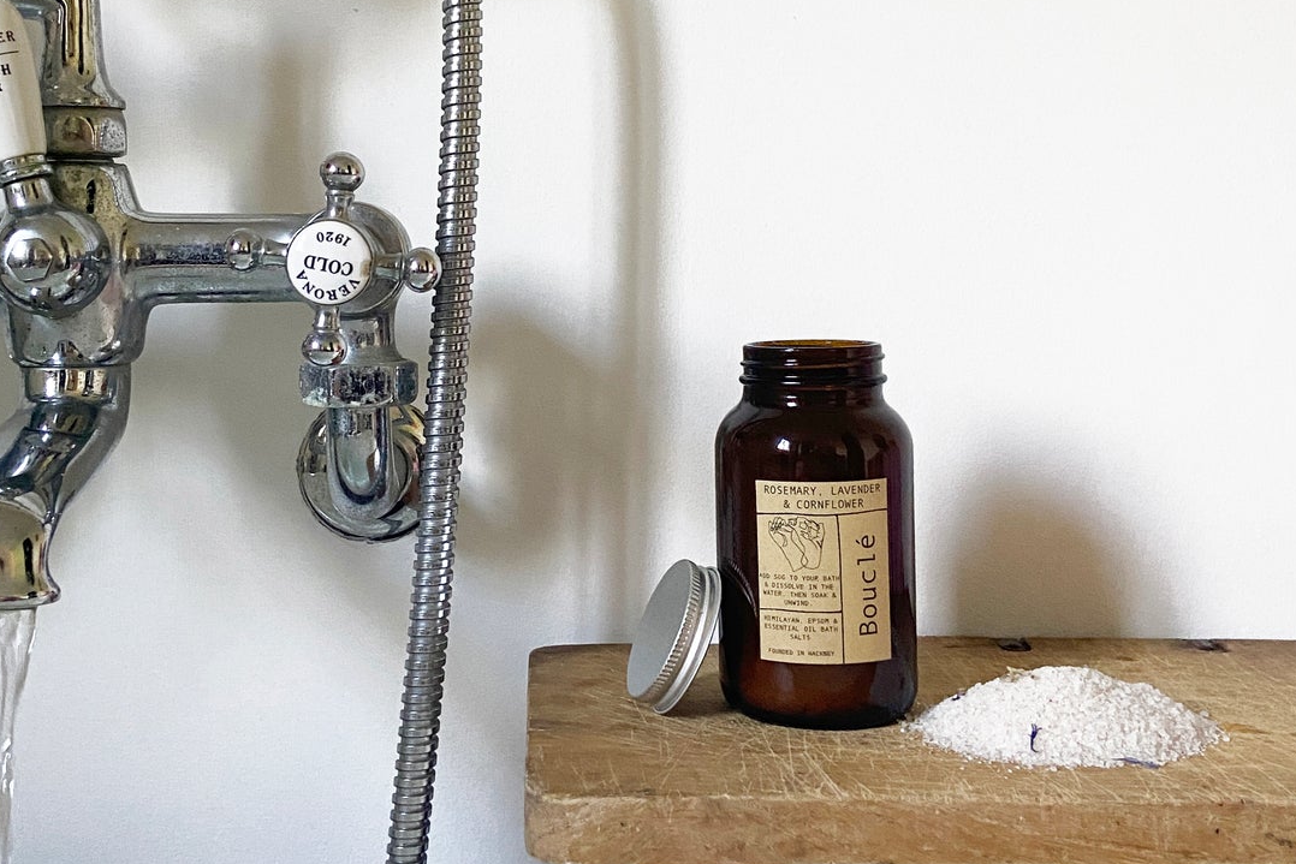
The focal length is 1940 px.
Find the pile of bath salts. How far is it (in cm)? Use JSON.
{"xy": [1066, 722], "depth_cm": 64.0}
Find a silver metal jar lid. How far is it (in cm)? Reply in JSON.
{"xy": [673, 636], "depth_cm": 66.2}
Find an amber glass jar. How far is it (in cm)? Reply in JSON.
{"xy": [814, 541], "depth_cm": 64.4}
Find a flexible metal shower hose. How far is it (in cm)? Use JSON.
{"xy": [439, 365], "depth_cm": 67.8}
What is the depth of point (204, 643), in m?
0.790
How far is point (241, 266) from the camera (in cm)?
68.3
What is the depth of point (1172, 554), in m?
0.783
